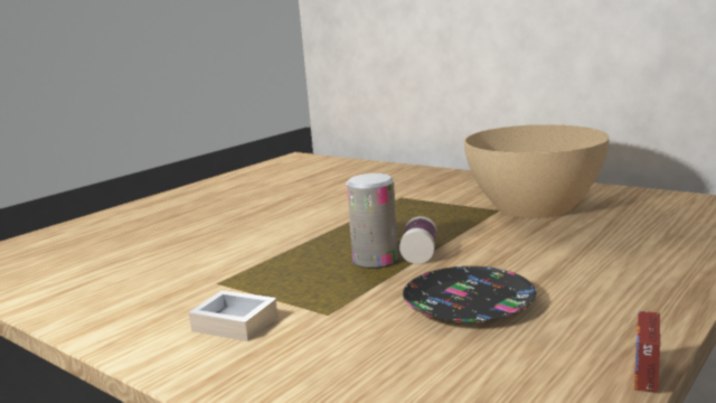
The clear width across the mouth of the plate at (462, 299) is 6 inches.
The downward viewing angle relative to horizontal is 16 degrees.
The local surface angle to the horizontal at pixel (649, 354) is 90 degrees.
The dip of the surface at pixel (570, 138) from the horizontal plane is 80 degrees.
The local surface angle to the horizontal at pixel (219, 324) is 89 degrees.
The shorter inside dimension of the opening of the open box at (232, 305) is 2 inches.
